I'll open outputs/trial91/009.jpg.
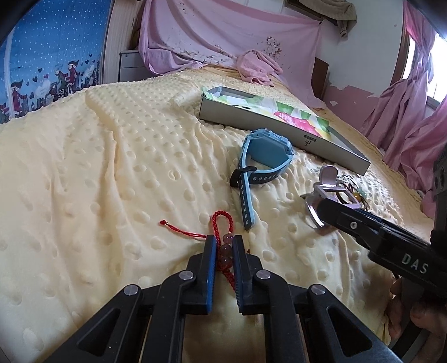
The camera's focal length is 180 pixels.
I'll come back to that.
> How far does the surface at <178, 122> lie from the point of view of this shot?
About 237 millimeters from the camera.
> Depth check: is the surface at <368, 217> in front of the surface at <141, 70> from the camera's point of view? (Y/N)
Y
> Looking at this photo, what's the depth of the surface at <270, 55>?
The camera is 1351 millimeters from the surface at <270, 55>.
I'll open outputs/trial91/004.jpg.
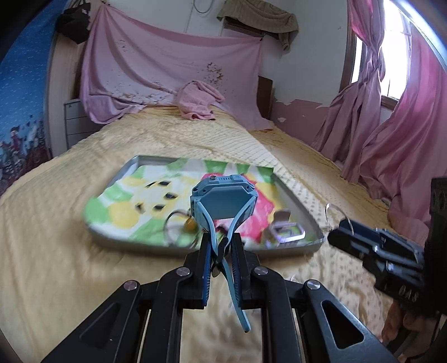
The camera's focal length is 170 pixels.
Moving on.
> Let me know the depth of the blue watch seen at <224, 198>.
Estimated at 139 millimeters.
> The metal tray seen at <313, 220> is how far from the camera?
Somewhere near 279 millimeters.
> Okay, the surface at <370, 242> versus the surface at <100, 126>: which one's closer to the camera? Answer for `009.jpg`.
The surface at <370, 242> sits closer.
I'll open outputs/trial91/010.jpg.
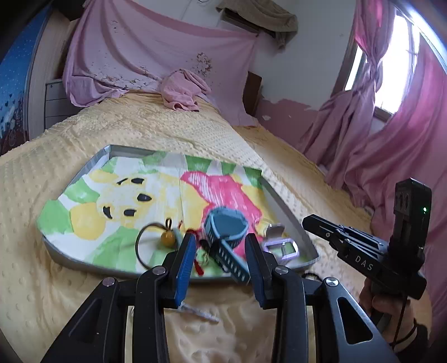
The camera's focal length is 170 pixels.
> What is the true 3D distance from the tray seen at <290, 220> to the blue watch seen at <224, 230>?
roughly 155 millimeters
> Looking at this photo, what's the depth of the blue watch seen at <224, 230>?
202 millimeters from the camera.
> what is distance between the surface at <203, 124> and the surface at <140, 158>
roughly 500 millimeters
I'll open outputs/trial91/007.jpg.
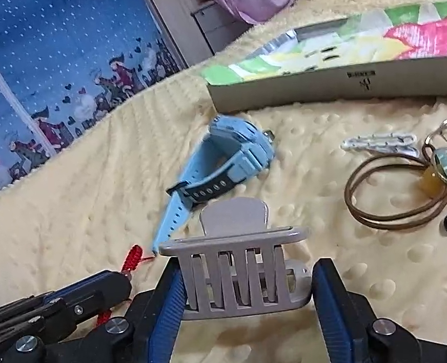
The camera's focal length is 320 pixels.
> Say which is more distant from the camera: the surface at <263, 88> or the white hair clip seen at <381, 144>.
Looks like the surface at <263, 88>.
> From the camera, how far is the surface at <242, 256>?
112 millimeters or so.
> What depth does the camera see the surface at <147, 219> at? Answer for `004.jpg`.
Maybe 244 millimeters.
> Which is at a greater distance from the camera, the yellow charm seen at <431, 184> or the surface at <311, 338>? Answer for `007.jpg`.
I'd go with the yellow charm seen at <431, 184>.
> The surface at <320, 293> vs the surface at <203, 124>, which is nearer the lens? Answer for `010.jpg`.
The surface at <320, 293> is closest.
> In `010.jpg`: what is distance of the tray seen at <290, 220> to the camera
Approximately 296 millimeters.
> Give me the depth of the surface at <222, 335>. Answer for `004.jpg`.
It's about 128 millimeters away.
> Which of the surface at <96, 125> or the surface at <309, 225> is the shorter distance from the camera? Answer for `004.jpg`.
Should be the surface at <309, 225>.
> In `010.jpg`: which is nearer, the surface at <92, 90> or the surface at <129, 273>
It's the surface at <129, 273>.
